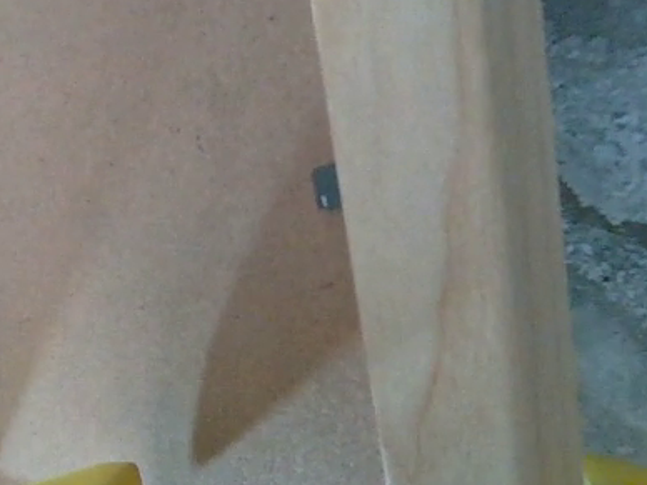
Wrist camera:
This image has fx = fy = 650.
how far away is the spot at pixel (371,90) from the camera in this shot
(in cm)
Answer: 5.9 cm
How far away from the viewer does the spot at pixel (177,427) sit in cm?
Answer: 11.8 cm
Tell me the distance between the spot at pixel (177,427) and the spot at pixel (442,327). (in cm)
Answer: 7.3 cm
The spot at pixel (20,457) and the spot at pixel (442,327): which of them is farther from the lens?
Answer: the spot at pixel (20,457)
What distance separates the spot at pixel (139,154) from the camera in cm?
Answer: 10.6 cm
